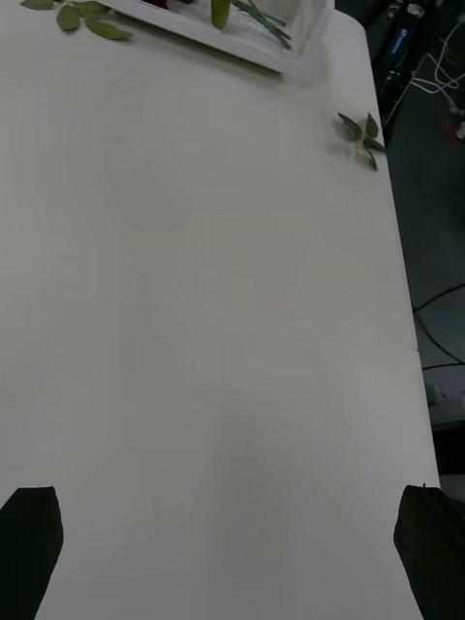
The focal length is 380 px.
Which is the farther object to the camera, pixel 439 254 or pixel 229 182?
pixel 439 254

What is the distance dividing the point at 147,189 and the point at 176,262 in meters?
0.11

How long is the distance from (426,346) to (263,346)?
1323 mm

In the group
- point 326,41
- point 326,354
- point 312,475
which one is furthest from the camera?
point 326,41

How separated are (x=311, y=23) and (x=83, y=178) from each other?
49.5 cm

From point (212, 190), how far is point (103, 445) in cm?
31.9

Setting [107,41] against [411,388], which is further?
[107,41]

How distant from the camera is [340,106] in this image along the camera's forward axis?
672mm

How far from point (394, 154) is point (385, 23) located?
43.06 inches

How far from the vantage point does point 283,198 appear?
1.653ft

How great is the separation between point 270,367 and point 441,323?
1451 mm

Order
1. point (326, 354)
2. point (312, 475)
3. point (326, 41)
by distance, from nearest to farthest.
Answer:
point (312, 475), point (326, 354), point (326, 41)

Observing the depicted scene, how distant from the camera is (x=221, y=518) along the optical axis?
0.29 m

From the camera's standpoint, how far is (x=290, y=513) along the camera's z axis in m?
0.31

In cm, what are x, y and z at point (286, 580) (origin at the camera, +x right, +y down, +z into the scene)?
(4.3, 20.7, 28.7)

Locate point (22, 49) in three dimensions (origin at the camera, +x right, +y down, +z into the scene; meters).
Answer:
(-0.275, -0.346, 0.499)

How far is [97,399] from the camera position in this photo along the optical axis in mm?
312

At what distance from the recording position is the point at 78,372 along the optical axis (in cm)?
31.8

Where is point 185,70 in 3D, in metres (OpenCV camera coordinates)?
(-0.069, -0.373, 0.585)

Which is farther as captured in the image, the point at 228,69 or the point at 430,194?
the point at 430,194

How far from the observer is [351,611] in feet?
0.95

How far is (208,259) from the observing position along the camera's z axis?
16.40 inches

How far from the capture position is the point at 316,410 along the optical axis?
0.36 metres
